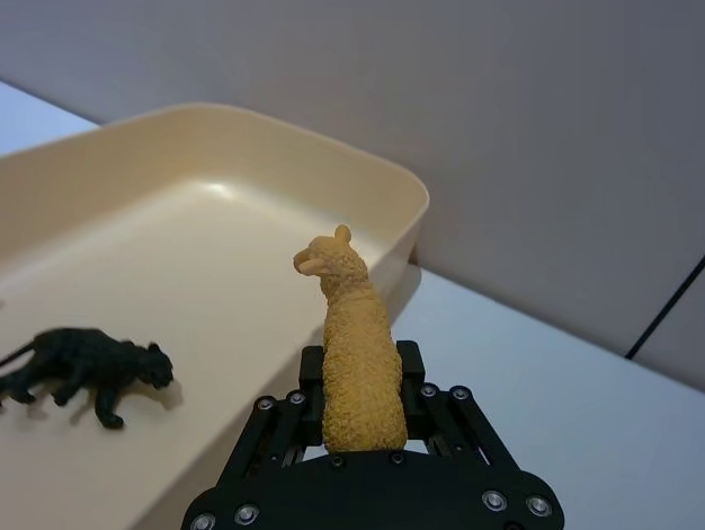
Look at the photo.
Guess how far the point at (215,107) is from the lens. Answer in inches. around 15.8 in
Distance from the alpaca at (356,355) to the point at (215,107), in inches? around 12.9 in
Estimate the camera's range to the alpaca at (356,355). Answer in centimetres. around 15.5 cm
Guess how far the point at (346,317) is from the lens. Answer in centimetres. around 16.6 cm
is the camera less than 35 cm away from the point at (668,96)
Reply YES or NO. YES
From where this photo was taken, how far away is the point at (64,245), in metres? around 0.340 m
